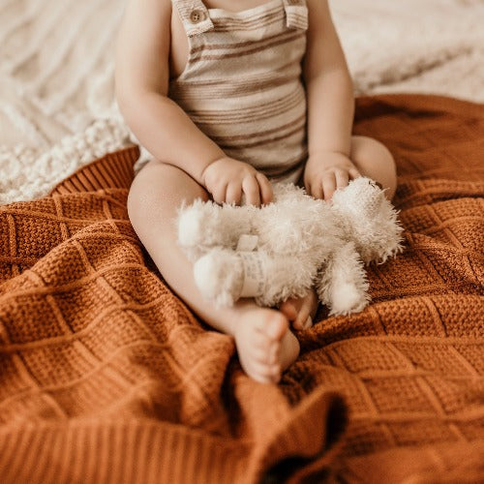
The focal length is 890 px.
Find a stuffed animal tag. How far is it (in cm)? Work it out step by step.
Pixel: (253, 274)
Edge pixels: (252, 252), (254, 296)
Size in the image = sqrt((254 - 252)^2 + (296 - 252)^2) = 44 px
True size ≈ 4.4 cm
Depth = focal length * true size / size in the image = 890 * 4.4 / 44 = 89.0 cm
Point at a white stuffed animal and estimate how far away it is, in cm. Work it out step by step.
Pixel: (291, 245)
Edge pixels: (187, 255), (400, 237)
Size in the image = sqrt((400 - 187)^2 + (255 - 237)^2) = 214 px
True size ≈ 22.3 cm
Depth = focal length * true size / size in the image = 890 * 22.3 / 214 = 92.7 cm
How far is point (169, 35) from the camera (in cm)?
106.3
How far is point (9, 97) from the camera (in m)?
1.231
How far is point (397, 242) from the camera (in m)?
1.004
